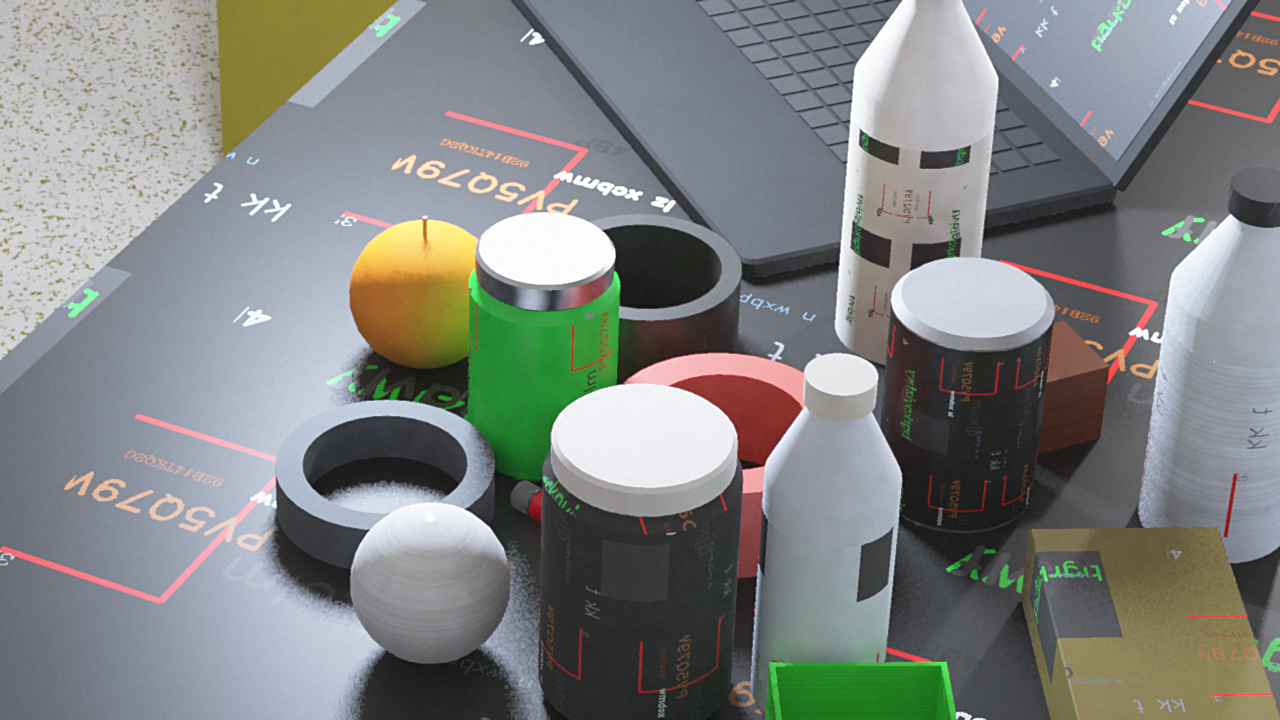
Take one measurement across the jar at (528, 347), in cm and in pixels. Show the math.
Physical size ≈ 6.8 cm
Opposite edges: (469, 347), (617, 348)
Apparent size = √((617 − 469)² + (348 − 347)²) = 148 px
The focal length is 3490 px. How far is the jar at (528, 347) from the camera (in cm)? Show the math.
Distance from the camera = focal length × physical size / apparent size = 3490 × 6.8 / 148 = 160.4 cm
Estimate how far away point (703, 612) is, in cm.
145.6
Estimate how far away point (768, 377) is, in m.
1.632
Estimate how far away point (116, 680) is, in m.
1.511
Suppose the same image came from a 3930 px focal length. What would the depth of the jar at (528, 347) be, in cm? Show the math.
Distance from the camera = focal length × physical size / apparent size = 3930 × 6.8 / 148 = 180.6 cm
